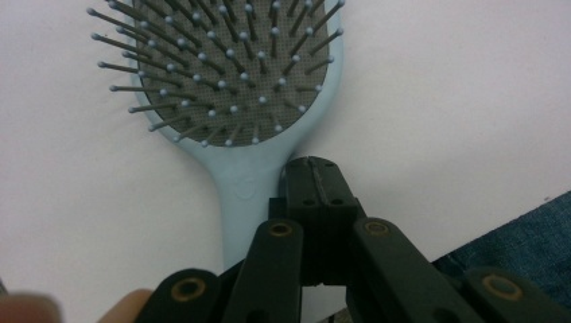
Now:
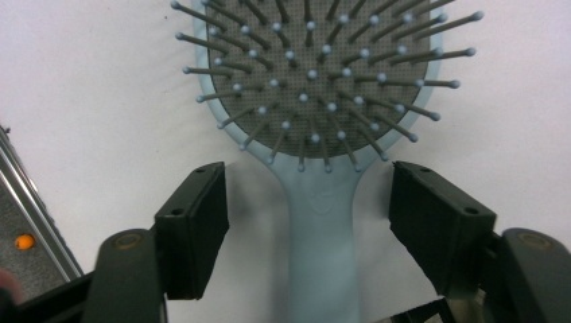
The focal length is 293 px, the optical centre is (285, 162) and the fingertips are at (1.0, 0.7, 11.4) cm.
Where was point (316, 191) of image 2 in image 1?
[240, 178]
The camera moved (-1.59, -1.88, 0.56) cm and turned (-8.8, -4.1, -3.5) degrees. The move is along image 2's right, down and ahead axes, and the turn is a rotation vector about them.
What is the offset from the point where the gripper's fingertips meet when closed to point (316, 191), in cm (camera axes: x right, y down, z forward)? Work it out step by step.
Match in image 1: (240, 178)
Lens distortion: small
With the camera's turn undone = (240, 178) rotated by (8.8, 4.1, 3.5) degrees = (262, 131)
Shift in y = 131 − 191 = -60 px
Pixels from centre = 131 − 162 = -31 px
Depth = (focal length × move down − pixels from centre × move ahead) / shift = (293 × (-1.88) − (-31) × 0.56) / (-60) = (-550.84 − (-17.36)) / (-60) = -533.48 / (-60) = 8.9 cm
Right of the camera = (x − centre x) × depth / focal length = (316 − 285) × 8.9 / 293 = 0.9 cm
Down from the camera = (y − centre y) × depth / focal length = (191 − 162) × 8.9 / 293 = 0.9 cm
From the fingertips = (right, down, depth) − fingertips = (0.9, 0.9, 8.9) − (1.0, 0.7, 11.4) = (-0.1, 0.2, -2.5) cm
If I closed now, would that point be between the fingertips? yes
